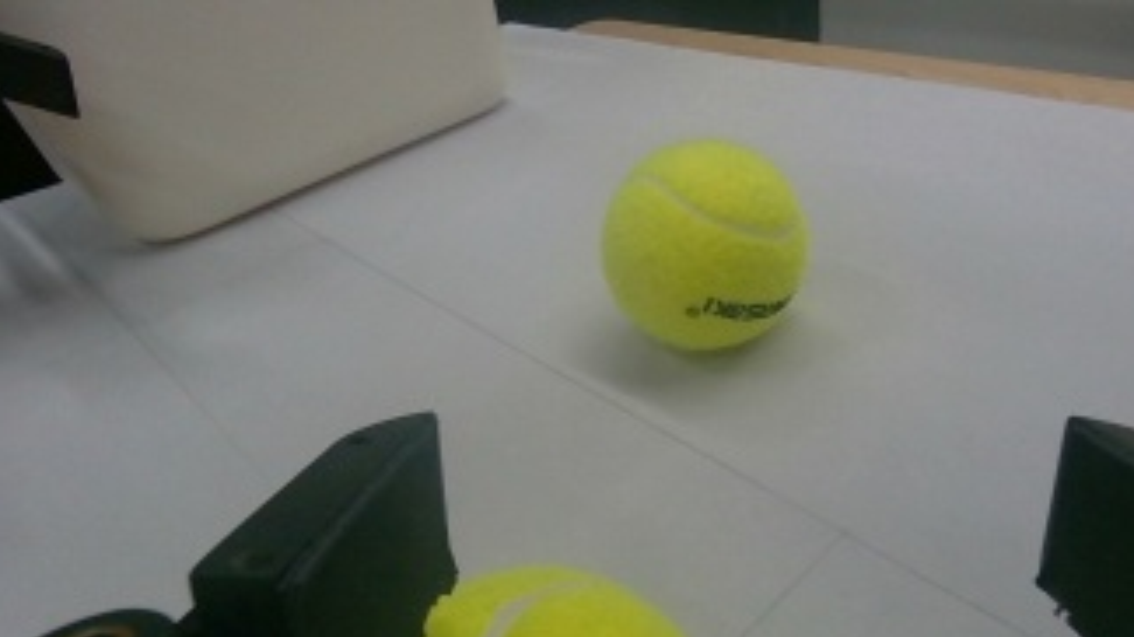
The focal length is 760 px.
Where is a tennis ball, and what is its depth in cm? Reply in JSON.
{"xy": [705, 222], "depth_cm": 21.7}
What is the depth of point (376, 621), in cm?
7.7
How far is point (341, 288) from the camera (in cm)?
32.7
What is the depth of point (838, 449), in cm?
21.7
